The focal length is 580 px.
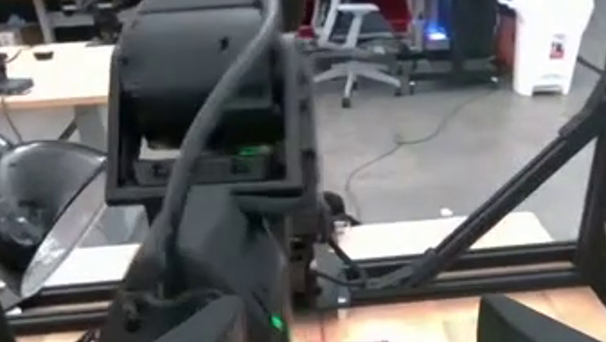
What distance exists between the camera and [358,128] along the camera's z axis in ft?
11.466

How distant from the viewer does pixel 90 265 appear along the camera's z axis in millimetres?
786

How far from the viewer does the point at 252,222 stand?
0.740 feet

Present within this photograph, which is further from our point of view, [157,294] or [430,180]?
[430,180]

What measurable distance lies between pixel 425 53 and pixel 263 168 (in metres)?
4.129

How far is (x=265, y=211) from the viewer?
0.745 ft

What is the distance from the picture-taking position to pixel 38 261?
1.378 ft

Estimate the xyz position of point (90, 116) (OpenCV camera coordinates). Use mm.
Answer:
(-757, -192, 2115)

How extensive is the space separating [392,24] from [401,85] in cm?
57.8

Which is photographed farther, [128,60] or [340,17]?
[340,17]

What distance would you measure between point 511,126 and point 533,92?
602mm

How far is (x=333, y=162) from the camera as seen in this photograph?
10.149ft

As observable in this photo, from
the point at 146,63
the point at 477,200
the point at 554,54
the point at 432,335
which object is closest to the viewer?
the point at 146,63

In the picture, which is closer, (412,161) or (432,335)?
(432,335)

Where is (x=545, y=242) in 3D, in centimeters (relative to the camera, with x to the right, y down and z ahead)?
(31.8, 9.3, 74.9)

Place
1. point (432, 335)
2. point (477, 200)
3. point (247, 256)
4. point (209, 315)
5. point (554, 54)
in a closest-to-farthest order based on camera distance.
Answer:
point (209, 315) → point (247, 256) → point (432, 335) → point (477, 200) → point (554, 54)

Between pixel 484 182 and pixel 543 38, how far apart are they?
1.432 metres

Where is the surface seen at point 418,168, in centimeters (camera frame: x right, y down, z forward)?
(59.0, -0.9, 299.1)

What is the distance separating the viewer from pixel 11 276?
0.415 meters

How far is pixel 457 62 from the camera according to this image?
4050 millimetres

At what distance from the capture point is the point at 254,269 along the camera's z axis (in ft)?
0.681

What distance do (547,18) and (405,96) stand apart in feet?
3.244

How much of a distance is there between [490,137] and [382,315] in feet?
9.175
